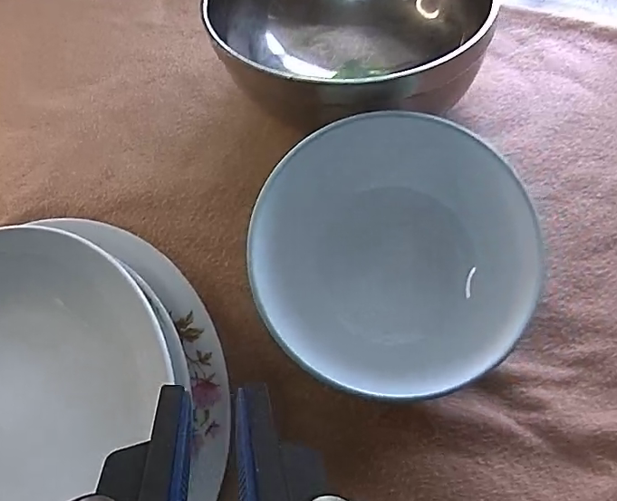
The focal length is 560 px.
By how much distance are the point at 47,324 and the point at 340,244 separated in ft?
0.47

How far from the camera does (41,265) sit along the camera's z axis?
0.24 m

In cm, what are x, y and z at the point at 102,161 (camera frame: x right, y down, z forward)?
(-11.9, -5.3, 30.8)

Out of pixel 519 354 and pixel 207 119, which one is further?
pixel 207 119

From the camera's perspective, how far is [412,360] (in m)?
0.20

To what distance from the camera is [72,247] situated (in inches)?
9.10

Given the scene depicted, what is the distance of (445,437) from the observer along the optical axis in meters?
0.23

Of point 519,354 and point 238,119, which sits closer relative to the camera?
point 519,354

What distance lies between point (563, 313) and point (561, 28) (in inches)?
7.33

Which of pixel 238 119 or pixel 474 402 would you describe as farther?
pixel 238 119

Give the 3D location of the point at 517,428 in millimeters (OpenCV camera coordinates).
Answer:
(93, 75, 222)

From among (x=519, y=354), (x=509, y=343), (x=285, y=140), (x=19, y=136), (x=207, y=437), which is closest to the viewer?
(x=509, y=343)

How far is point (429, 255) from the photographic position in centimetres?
22.6

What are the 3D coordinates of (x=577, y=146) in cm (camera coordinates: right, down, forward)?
(14.7, -5.5, 27.4)

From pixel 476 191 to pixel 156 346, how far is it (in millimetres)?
141

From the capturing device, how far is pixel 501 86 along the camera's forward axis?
0.30 m

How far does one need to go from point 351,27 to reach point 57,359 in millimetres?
227

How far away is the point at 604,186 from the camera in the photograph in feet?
0.86

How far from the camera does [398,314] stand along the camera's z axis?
0.723ft

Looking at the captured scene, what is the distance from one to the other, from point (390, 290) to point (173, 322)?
0.305 feet

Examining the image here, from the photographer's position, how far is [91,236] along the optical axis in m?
0.26

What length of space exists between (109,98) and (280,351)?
0.662ft

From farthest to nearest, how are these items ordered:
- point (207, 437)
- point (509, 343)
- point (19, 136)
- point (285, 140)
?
point (19, 136) > point (285, 140) > point (207, 437) > point (509, 343)
